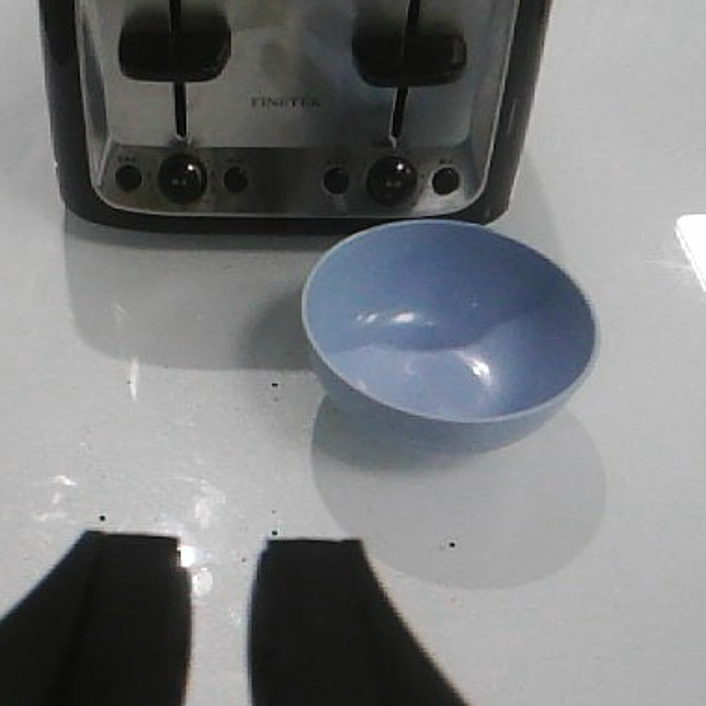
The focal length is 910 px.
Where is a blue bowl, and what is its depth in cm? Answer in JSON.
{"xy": [453, 339], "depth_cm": 48.0}
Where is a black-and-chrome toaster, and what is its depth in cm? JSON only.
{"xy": [325, 107], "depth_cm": 48.0}
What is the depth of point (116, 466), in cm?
43.6
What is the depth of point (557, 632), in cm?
37.7
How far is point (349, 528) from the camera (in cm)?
41.2
